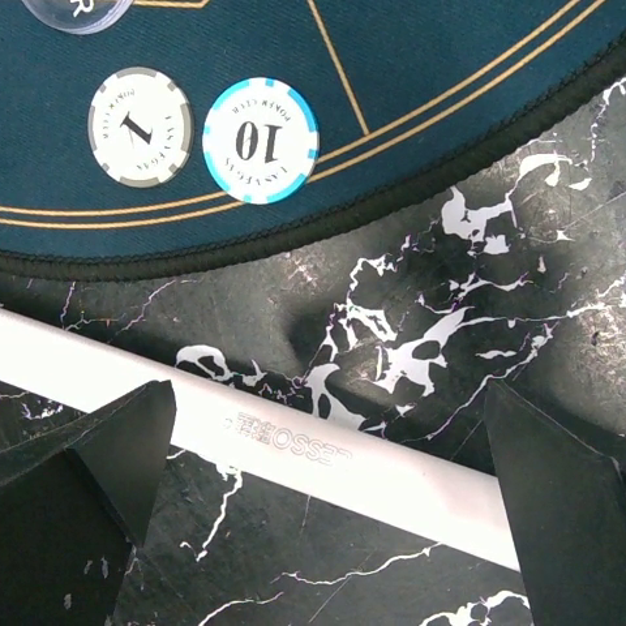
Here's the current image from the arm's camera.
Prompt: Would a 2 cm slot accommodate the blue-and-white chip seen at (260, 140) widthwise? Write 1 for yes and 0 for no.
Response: 0

